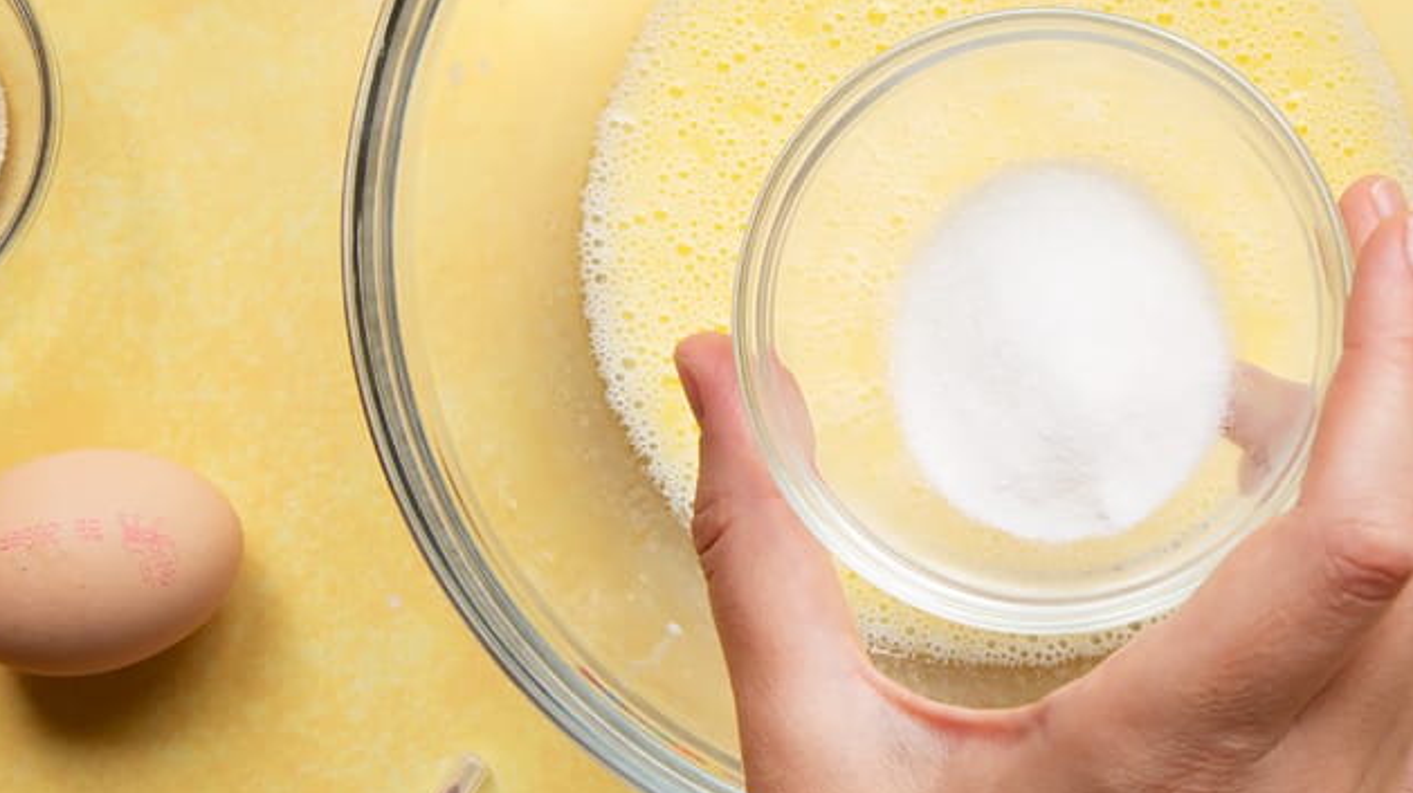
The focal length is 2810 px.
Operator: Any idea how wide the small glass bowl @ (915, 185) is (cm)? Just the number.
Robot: 10
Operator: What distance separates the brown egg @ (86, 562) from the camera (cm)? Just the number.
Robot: 48
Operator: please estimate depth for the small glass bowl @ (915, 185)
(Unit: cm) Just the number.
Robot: 47
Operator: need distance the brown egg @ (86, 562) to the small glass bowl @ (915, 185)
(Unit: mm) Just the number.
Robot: 157
